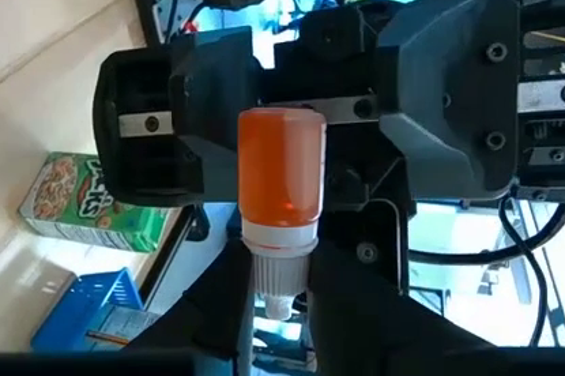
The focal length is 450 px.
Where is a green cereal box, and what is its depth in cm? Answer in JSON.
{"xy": [91, 196], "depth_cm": 38.7}
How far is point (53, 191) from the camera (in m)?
0.40
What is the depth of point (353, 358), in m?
0.07
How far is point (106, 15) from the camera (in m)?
0.49
